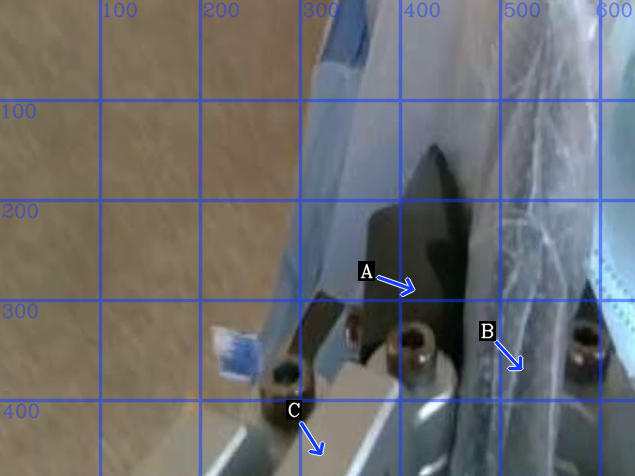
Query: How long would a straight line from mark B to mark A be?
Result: 0.9 inches.
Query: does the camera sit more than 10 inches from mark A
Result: No.
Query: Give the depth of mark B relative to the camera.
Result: 3.8 inches.
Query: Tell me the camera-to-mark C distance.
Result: 3.2 inches.
